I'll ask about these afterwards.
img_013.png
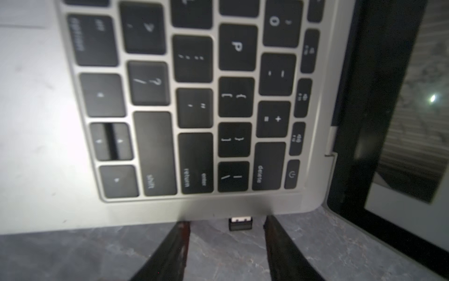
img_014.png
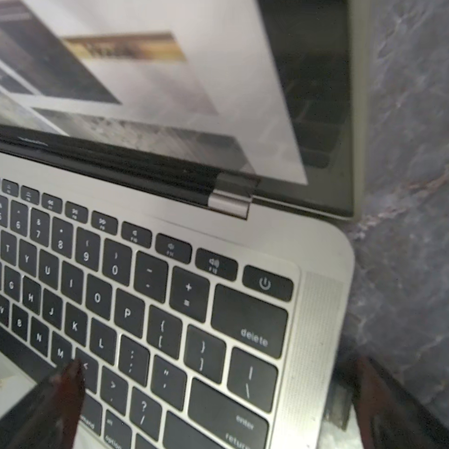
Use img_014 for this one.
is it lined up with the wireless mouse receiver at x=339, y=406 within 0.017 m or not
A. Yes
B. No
B.
